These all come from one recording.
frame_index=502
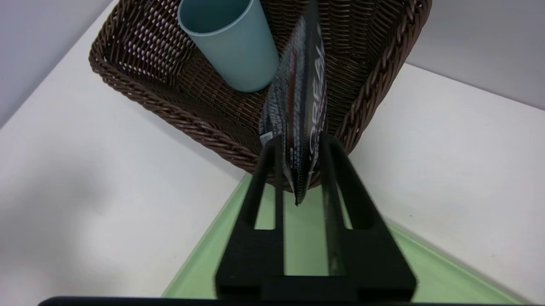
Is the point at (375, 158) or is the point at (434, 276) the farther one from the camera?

the point at (375, 158)

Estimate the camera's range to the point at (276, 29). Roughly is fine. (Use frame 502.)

approx. 340 mm

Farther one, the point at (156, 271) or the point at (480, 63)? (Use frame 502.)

the point at (156, 271)

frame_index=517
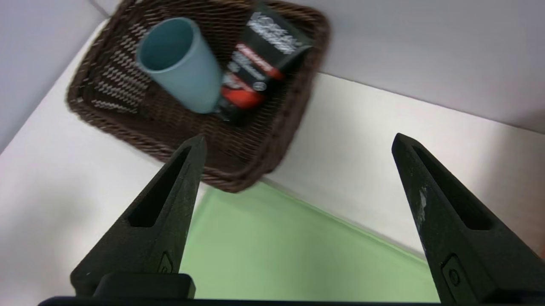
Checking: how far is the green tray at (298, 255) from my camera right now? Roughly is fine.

approx. 293 mm

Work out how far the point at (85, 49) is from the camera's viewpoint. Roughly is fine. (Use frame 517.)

approx. 535 mm

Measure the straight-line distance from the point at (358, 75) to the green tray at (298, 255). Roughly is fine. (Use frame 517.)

approx. 226 mm

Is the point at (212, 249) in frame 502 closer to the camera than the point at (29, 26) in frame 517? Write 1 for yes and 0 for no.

1

